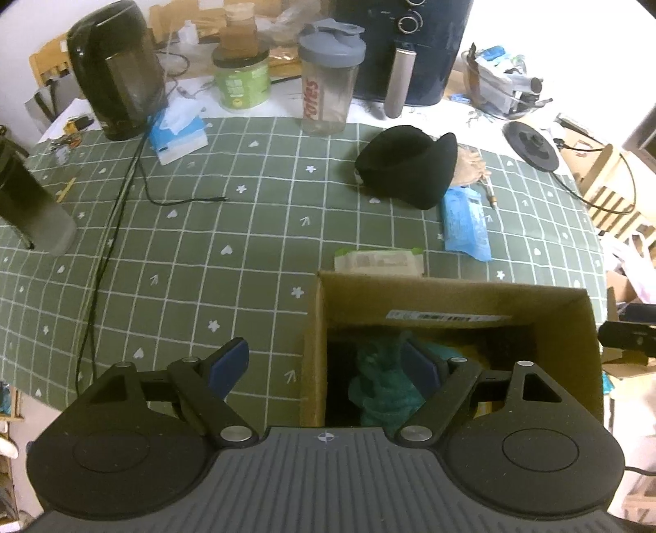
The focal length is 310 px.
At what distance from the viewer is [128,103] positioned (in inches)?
15.48

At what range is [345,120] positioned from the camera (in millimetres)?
456

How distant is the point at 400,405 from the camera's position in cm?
21.0

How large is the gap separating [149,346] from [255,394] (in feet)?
0.475

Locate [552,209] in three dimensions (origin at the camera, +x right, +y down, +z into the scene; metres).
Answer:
(0.443, -0.125, 0.463)

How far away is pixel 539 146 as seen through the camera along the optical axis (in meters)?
0.505

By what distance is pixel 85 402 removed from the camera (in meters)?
0.059

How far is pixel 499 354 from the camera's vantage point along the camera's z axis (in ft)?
1.051

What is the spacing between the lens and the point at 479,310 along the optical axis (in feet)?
0.777

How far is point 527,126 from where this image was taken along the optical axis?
0.541 meters

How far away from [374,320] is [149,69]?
0.569 m

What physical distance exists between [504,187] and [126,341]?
2.103 ft

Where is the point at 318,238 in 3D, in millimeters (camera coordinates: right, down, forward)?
(-9, -45, 393)

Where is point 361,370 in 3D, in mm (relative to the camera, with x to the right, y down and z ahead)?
(31, 84, 255)

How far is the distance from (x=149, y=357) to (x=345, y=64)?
0.442 meters

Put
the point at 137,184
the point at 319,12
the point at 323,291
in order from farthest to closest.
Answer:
the point at 319,12
the point at 137,184
the point at 323,291

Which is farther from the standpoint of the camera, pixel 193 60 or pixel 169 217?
pixel 193 60

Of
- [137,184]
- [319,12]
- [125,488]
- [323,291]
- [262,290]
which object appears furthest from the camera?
[319,12]

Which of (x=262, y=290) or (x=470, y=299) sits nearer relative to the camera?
(x=470, y=299)

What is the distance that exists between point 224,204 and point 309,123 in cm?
18.7

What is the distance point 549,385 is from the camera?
68 mm

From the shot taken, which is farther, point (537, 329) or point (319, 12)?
point (319, 12)

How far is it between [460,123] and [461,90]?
0.146m
